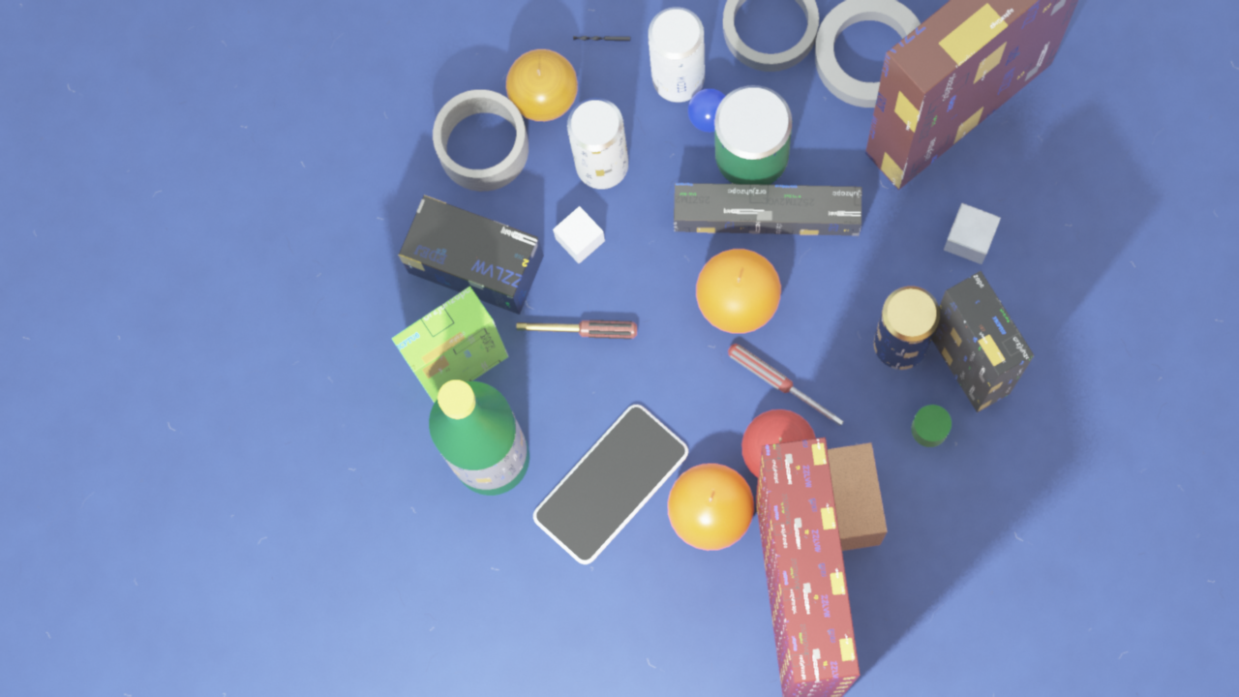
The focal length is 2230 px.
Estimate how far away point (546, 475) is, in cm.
218.6
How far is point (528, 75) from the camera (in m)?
2.208
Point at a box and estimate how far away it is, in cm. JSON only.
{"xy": [805, 570], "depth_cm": 183.4}
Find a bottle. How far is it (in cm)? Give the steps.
Pixel: (479, 437)
Edges: (442, 454), (514, 418)
Apparent span = sqrt((514 - 442)**2 + (454 - 418)**2) = 80 px
True span ~ 7.2 cm
Depth = focal length * true span / apparent span = 2230 * 7.2 / 80 = 200.7 cm
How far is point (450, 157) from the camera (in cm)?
226.1
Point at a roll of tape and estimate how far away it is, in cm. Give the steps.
Pixel: (469, 107)
Edges: (465, 92), (496, 187)
Apparent span = sqrt((496 - 465)**2 + (187 - 92)**2) = 100 px
True span ~ 10.1 cm
Depth = focal length * true span / apparent span = 2230 * 10.1 / 100 = 225.2 cm
